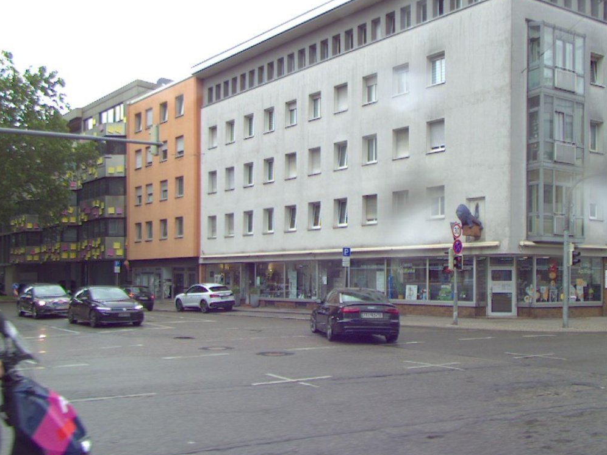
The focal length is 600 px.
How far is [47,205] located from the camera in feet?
153

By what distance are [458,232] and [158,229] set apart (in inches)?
1031

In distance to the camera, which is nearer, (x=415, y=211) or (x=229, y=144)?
(x=415, y=211)

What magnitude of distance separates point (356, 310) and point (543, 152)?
14.5 m

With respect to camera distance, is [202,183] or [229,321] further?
[202,183]

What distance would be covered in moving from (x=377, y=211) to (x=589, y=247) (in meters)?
9.90

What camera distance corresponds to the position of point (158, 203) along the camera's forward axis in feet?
149

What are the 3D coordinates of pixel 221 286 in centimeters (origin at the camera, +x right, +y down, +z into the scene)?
(-481, 337, 3504)

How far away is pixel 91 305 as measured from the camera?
21.1 metres

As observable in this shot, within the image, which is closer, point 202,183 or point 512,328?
point 512,328

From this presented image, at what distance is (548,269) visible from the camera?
90.5 ft

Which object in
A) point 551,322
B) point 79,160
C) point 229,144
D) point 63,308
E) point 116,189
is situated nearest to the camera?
point 551,322

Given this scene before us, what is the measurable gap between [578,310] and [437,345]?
1648 cm

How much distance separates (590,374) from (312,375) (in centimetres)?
438

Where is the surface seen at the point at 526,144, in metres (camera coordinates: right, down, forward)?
(9.46, -3.34, 25.96)

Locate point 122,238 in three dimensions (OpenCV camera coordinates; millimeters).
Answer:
(-15156, 873, 50386)

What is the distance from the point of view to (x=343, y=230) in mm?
31732

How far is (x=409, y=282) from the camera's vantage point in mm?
29387

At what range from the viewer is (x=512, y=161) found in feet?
83.2

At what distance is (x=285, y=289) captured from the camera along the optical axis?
38771mm

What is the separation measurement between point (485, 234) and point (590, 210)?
6384 mm

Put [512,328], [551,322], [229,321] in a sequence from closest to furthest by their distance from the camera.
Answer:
[512,328] < [229,321] < [551,322]

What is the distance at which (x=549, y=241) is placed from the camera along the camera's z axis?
26.3m
